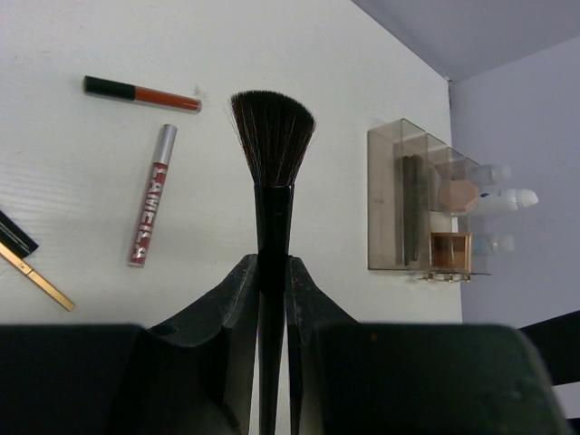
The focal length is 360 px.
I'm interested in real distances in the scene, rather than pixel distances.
Euclidean distance the spot at pixel 333,262 to the spot at pixel 180,178 = 23.1 cm
closer: the spot at pixel 180,178 or the spot at pixel 87,169 = The spot at pixel 87,169
estimated 3D distance, the spot at pixel 284,30 to the spot at pixel 87,169 = 31.0 cm
lens-to-spot at pixel 333,262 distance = 47.0 cm
